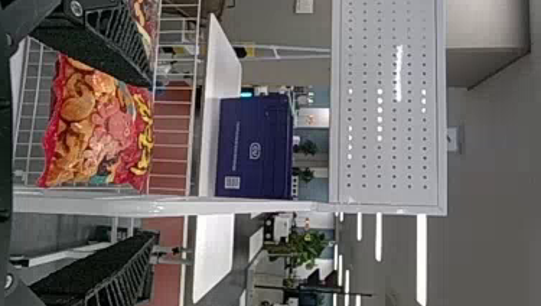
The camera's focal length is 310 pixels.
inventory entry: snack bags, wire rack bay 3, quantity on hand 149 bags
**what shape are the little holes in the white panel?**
the holes look round.

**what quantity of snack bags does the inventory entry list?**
it lists 149 bags.

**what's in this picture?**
it's a sideways view of a room with a colorful snack bag by a white wire rack, a dark blue box on a white surface, a white perforated panel and some green plants in the background.

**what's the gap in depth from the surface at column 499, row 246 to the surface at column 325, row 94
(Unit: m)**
The distance from the camera to the surface at column 325, row 94 exceeds that to the surface at column 499, row 246 by 5.93 m.

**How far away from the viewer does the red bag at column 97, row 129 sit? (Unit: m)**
The red bag at column 97, row 129 is at a depth of 0.37 m.

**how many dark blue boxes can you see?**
just one

